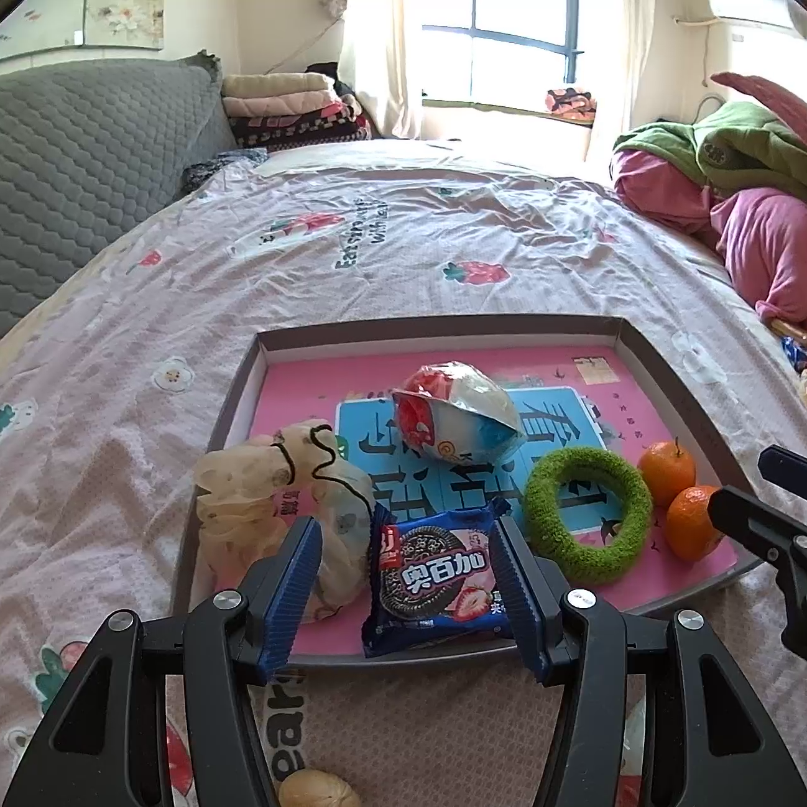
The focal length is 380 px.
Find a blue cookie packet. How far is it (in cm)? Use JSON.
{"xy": [433, 589], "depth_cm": 14.1}
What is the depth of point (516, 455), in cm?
21.9
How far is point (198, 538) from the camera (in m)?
0.158
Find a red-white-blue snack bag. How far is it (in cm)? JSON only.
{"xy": [451, 412], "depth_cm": 18.3}
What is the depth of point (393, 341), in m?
0.285
